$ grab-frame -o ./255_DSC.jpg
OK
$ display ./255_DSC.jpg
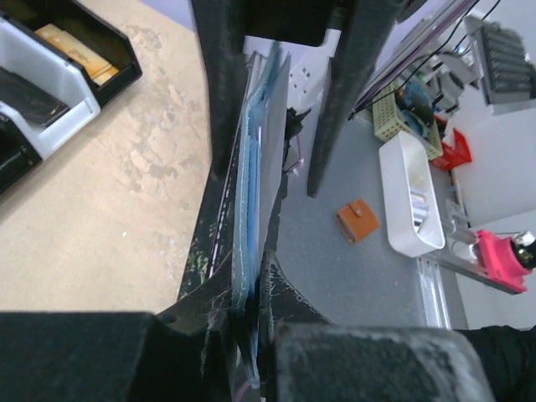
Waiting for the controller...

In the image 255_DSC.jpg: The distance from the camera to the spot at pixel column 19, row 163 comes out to 0.398 m.
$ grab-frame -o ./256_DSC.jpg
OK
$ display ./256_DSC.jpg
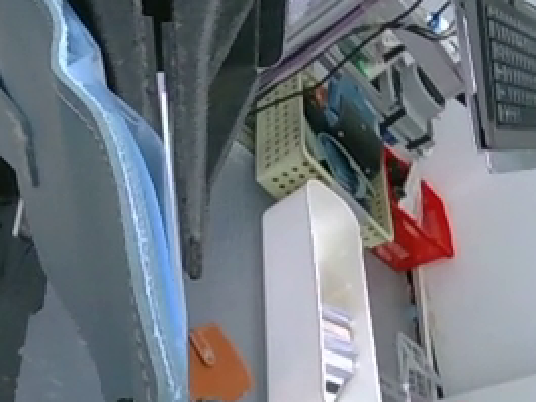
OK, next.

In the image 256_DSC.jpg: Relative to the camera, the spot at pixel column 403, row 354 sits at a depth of 3.171 m.
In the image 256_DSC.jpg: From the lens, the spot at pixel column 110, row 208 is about 0.127 m away.
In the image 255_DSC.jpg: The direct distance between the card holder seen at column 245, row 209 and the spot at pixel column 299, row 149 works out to 0.655 m.
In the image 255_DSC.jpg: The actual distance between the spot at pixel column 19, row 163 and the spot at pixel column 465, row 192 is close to 3.437 m.
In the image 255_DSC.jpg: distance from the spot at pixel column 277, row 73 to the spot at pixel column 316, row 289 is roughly 0.498 m
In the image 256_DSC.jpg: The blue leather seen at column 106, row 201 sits 0.128 m from the camera.
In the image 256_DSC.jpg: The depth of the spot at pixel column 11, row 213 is 0.668 m.
